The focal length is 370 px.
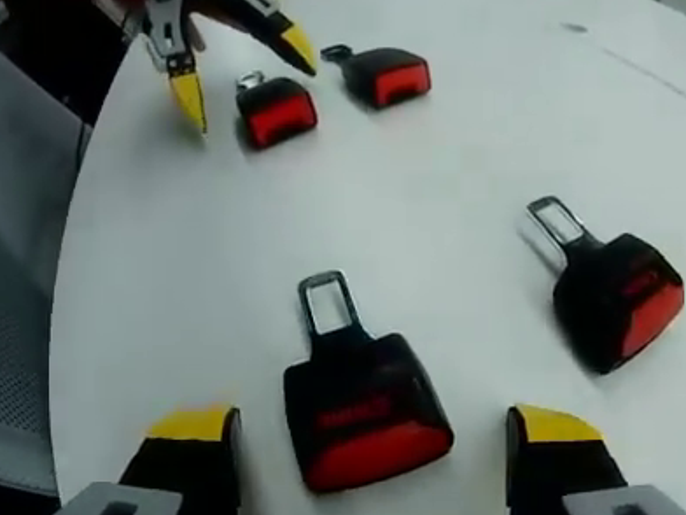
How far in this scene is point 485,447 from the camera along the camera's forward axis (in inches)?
4.53

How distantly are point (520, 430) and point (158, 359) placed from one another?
6.27 inches

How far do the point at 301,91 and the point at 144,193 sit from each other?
5.64 inches

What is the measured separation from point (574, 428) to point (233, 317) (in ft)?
0.49

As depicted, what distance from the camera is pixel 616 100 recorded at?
0.24m

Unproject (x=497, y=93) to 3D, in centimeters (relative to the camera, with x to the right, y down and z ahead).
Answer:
(12.6, -13.5, 26.3)

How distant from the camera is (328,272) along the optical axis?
0.17m

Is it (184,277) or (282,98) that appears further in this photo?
(282,98)

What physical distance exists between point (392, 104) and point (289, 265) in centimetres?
16.3

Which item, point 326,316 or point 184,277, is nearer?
point 326,316

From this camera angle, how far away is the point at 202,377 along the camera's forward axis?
0.500 feet

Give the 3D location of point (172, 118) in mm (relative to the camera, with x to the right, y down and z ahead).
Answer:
(-179, -144, 337)

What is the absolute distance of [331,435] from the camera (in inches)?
3.96

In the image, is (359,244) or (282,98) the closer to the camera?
(359,244)

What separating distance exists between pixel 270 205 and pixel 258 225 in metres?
0.02

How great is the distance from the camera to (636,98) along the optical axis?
0.24 meters

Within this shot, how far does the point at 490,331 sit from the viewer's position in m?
0.14

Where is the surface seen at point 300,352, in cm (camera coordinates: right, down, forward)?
(-1.8, 4.1, 15.4)

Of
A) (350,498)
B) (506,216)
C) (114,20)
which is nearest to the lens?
(350,498)

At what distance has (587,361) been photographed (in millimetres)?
125

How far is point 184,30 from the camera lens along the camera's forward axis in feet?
0.79

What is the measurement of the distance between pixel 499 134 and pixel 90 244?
308 millimetres

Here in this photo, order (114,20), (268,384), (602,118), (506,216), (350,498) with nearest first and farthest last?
1. (350,498)
2. (268,384)
3. (506,216)
4. (602,118)
5. (114,20)
